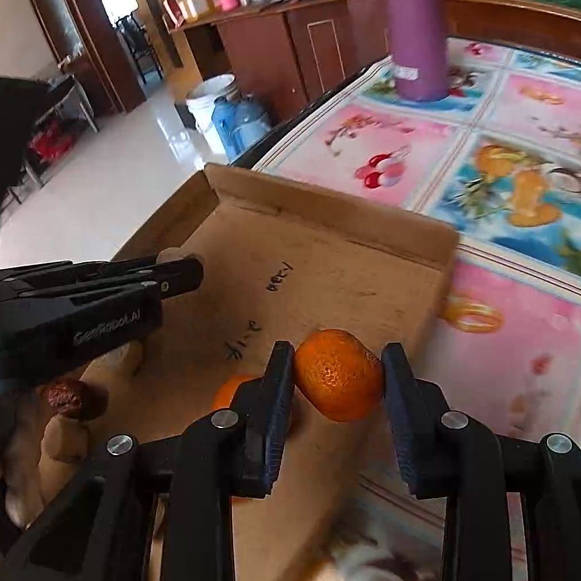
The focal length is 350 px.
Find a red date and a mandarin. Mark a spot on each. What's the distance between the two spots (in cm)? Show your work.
Red date: at (73, 398), depth ≈ 16.6 cm
Mandarin: at (337, 375), depth ≈ 10.5 cm
Offset in the image plane ≈ 17.5 cm
Depth offset = 16.6 - 10.5 = 6.1 cm
Total distance = √(offset in the image plane² + depth offset²) = √(17.5² + 6.1²) = 18.5 cm
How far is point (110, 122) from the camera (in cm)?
285.8
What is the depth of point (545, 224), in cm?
21.4
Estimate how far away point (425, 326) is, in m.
0.183
